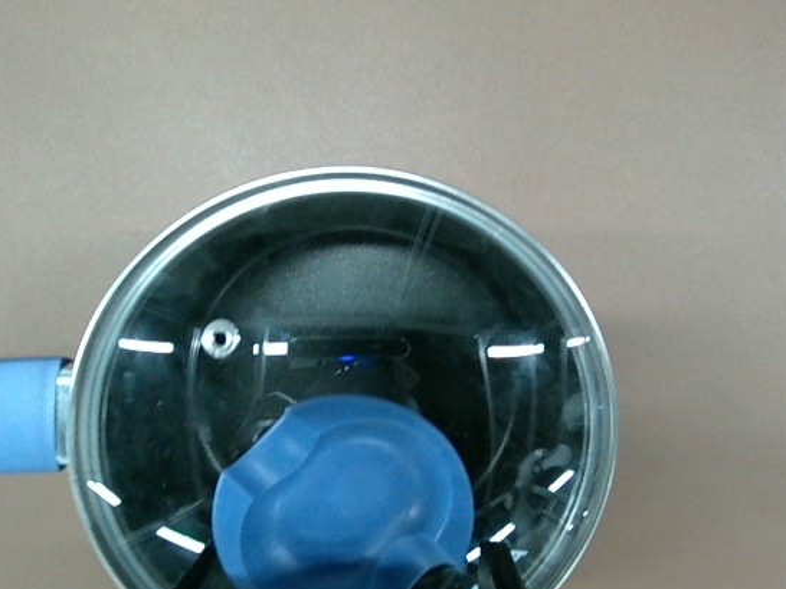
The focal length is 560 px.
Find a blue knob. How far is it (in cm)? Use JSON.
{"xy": [349, 500], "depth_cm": 12.7}
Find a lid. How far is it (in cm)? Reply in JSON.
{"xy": [313, 287], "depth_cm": 17.8}
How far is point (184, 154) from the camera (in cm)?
24.0
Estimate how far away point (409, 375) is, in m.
0.18
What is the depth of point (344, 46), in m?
0.24
